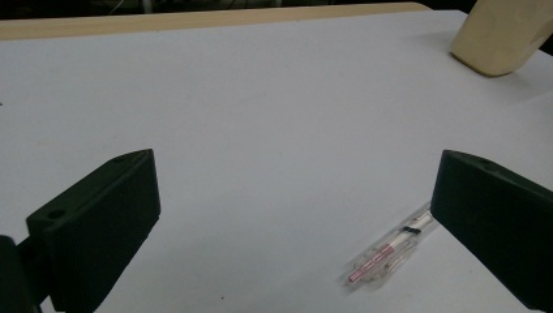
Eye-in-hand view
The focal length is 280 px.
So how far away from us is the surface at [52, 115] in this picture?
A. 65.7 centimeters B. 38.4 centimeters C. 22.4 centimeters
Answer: C
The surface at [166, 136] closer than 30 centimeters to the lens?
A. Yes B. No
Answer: A
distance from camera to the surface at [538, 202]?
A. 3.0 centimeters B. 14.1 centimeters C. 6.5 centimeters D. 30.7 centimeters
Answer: C
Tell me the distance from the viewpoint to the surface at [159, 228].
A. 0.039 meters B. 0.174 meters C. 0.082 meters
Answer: B
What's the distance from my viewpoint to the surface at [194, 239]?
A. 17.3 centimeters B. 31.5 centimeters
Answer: A
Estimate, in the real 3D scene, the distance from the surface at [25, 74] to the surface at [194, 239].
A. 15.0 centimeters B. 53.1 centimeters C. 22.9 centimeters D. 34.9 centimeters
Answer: C
